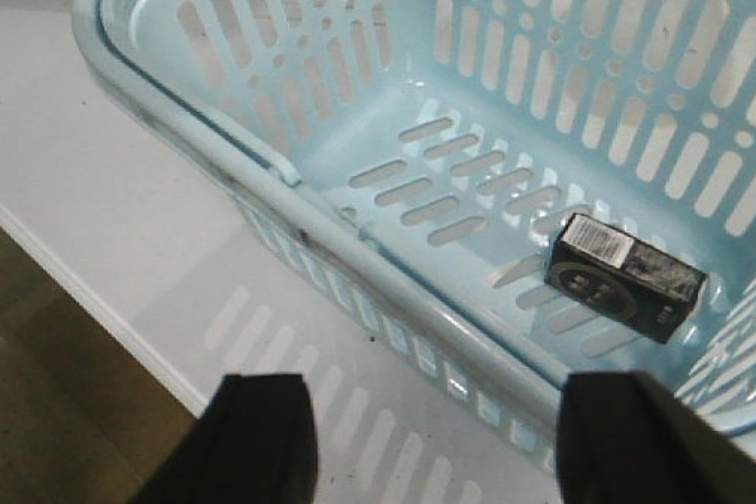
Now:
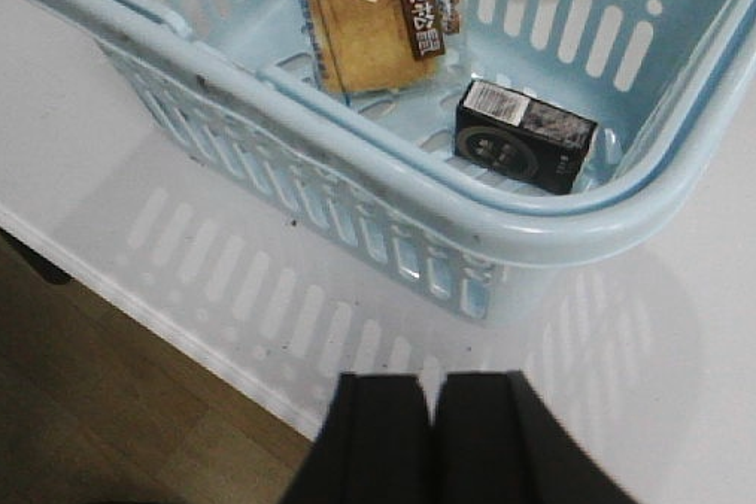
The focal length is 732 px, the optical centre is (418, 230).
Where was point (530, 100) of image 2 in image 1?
[634, 241]
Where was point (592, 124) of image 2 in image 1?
[701, 275]
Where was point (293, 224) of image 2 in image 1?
[370, 340]
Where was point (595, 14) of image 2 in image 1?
[711, 157]
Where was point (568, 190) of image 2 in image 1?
[668, 337]
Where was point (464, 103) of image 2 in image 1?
[563, 237]
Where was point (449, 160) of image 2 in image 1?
[539, 288]
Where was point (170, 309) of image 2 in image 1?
hidden
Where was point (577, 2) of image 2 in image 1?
[693, 143]
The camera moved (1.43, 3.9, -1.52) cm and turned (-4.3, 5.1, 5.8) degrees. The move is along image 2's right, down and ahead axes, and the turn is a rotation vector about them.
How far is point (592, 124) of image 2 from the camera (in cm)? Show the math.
Match in image 1: (701, 275)
Lens distortion: small
Corrected for the turn = (701, 275) rotated by (4.3, -5.1, -5.8) degrees = (629, 195)
Shift in y = 195 - 124 = 71 px
Pixels from centre = 195 - 230 = -35 px
Depth = (focal length · move down - pixels from centre · move ahead) / shift = (732 · 3.9 - (-35) · (-1.52)) / 71 = (2854.8 - 53.2) / 71 = 2801.6 / 71 = 39.5 cm
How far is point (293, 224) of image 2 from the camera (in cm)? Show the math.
Match in image 1: (370, 340)
Lens distortion: small
Corrected for the turn = (370, 340) rotated by (4.3, -5.1, -5.8) degrees = (313, 293)
Shift in y = 293 - 224 = 69 px
Pixels from centre = 293 - 230 = 63 px
Depth = (focal length · move down - pixels from centre · move ahead) / shift = (732 · 3.9 - 63 · (-1.52)) / 69 = (2854.8 - (-95.76)) / 69 = 2950.56 / 69 = 42.8 cm
